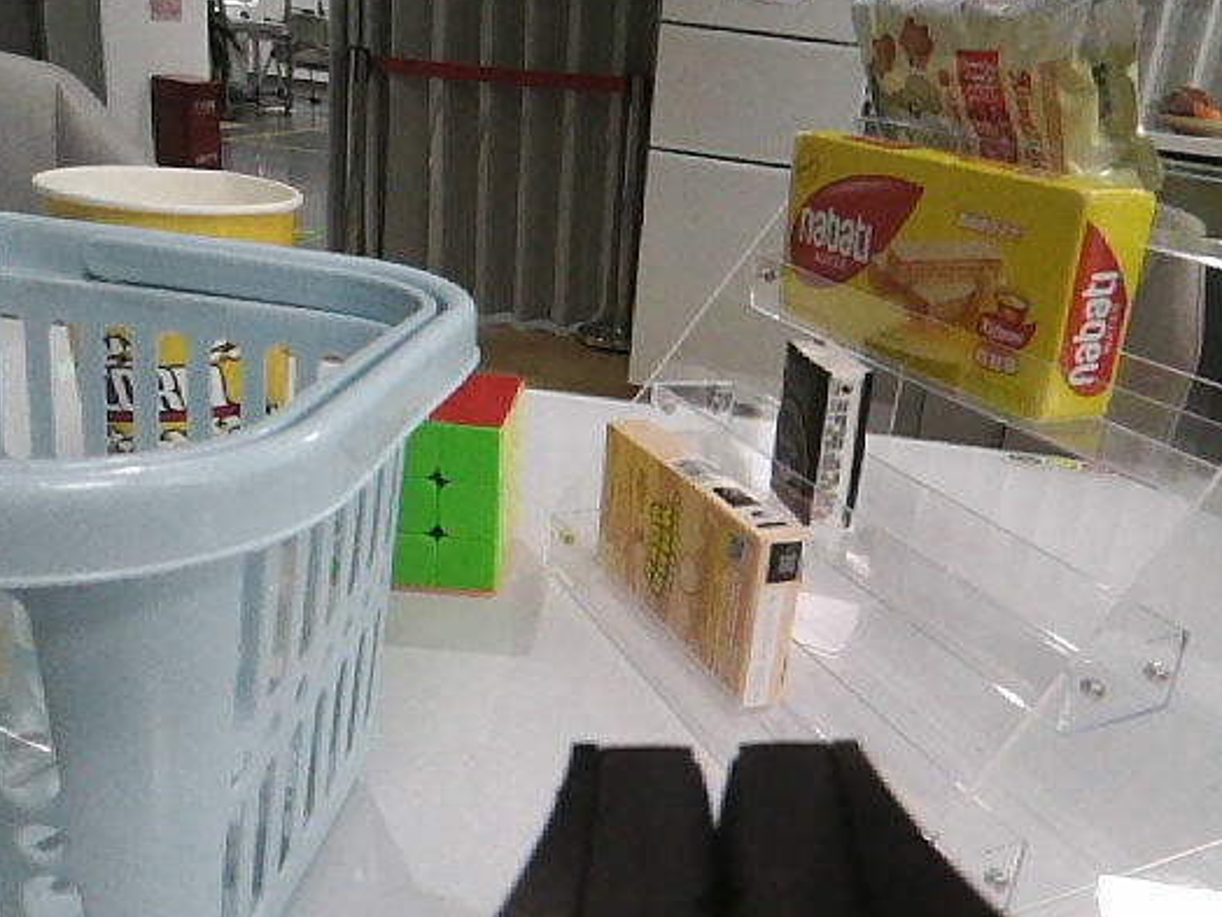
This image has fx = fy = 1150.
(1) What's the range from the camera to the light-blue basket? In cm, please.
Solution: The depth is 22.9 centimetres.
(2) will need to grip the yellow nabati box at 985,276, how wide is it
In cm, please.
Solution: About 9.1 centimetres.
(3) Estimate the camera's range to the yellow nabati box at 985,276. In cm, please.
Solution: 47.2 centimetres.
